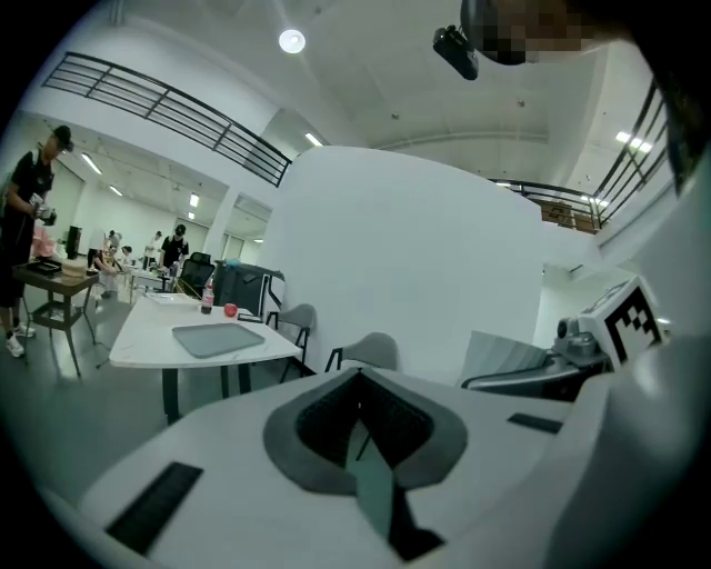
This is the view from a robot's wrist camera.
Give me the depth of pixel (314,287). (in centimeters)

188.2

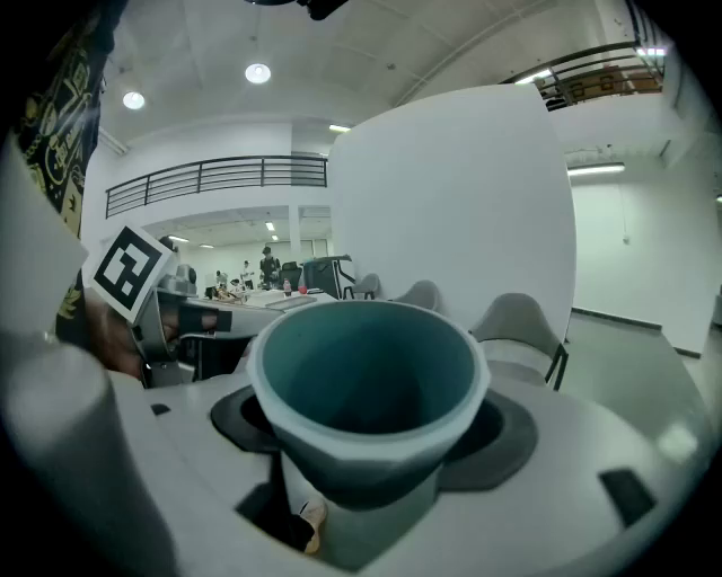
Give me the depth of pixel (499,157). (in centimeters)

72.4

